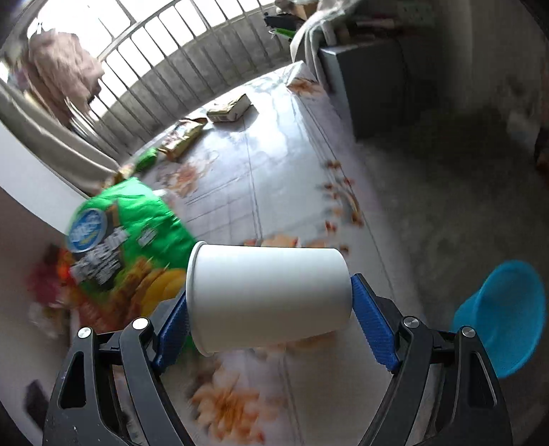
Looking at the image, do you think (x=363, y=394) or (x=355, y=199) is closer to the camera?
(x=363, y=394)

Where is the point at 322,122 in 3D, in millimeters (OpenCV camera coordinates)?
(58, -123, 245)

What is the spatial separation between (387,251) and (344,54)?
0.69 meters

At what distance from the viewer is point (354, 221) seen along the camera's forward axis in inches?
6.58

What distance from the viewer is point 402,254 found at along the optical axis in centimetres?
15.1

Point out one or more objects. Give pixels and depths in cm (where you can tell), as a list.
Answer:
- cup (268, 296): 9.6 cm
- chip bag (129, 237)

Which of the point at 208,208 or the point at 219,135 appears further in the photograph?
the point at 219,135

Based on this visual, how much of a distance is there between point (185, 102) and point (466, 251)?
221.5 cm

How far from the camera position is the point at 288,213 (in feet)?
0.63

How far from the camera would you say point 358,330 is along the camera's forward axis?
0.415 feet

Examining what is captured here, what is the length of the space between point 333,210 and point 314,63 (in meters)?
0.73

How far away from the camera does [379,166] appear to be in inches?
29.14

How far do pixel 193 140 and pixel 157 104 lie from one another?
6.108 feet

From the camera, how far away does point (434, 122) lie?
2.444ft

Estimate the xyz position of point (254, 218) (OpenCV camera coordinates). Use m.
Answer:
(-0.018, -0.004, 0.202)

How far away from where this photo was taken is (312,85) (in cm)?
30.6

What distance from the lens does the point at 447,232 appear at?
0.54 metres

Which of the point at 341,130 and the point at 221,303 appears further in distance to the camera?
the point at 341,130
